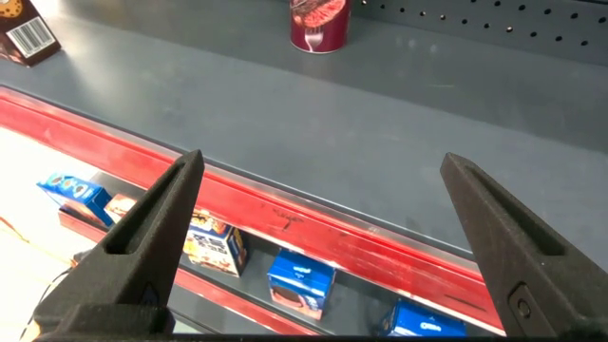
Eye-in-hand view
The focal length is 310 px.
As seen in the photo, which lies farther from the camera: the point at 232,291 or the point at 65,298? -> The point at 232,291
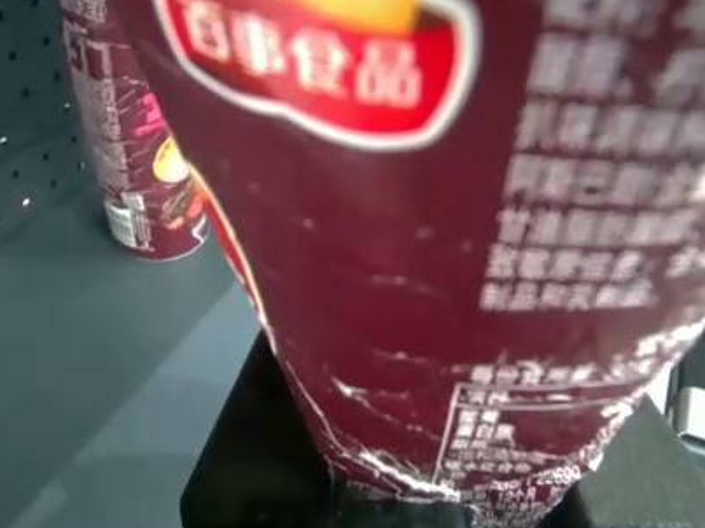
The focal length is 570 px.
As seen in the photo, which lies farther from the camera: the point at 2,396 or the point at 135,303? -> The point at 135,303
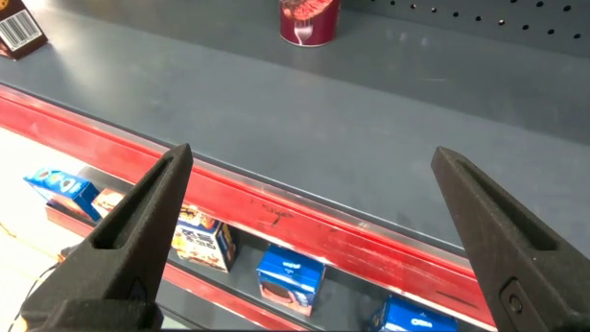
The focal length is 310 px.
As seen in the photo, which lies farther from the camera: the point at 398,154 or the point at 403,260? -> The point at 398,154
